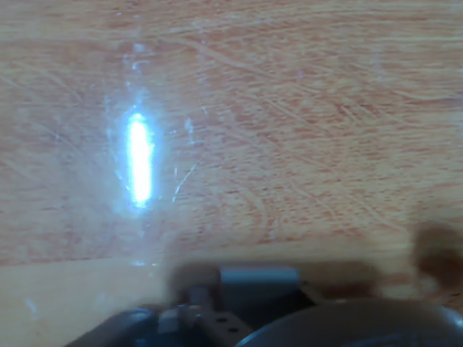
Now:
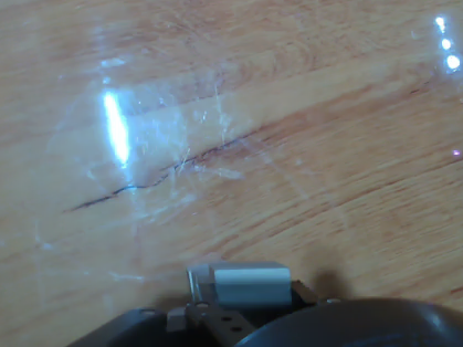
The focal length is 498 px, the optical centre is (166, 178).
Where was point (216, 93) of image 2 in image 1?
[95, 255]
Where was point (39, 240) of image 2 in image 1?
out of view
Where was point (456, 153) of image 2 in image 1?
out of view
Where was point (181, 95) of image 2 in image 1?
[38, 250]
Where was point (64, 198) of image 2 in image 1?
out of view
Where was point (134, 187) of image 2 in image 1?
out of view
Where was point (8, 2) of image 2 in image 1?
out of view
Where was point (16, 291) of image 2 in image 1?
out of view
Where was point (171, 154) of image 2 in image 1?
out of view
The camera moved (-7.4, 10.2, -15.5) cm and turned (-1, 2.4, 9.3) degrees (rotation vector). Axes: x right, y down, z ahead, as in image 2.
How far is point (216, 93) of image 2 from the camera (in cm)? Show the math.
Same point in image 1: (95, 255)
Lens distortion: small
Corrected for the turn = (95, 255) rotated by (1, -2.4, -9.3) degrees = (87, 259)
Disparity in y = 259 - 93 = 166 px
Pixels from centre = 259 - 178 = 81 px
Depth = (focal length × move down - pixels from centre × move ahead) / disparity = (498 × 10.2 - 81 × (-15.5)) / 166 = (5079.6 - (-1255.5)) / 166 = 6335.1 / 166 = 38.2 cm
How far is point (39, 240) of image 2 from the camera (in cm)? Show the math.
Same point in image 1: out of view, so can't triangulate
Depth by eye ≈ 37.2 cm
